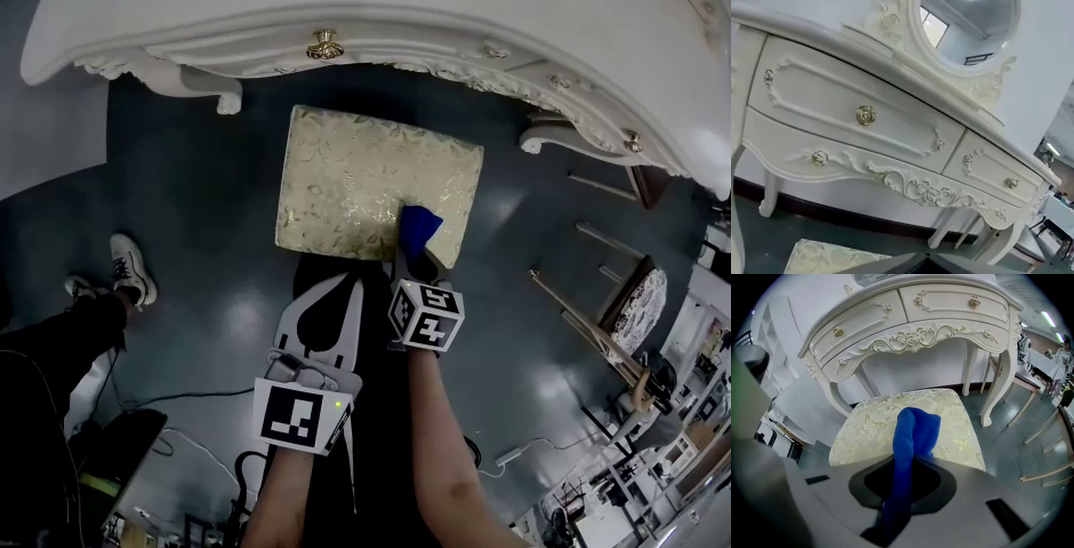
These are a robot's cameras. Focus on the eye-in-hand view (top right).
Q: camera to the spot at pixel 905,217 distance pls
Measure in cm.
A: 91.2 centimetres
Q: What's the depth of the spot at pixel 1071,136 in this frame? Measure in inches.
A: 138.2 inches
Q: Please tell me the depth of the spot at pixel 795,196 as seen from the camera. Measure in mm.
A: 741 millimetres
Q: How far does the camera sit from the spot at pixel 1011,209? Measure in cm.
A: 42.8 centimetres
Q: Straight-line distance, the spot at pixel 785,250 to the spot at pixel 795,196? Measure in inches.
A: 9.9 inches
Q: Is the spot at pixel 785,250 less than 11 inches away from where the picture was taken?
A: no
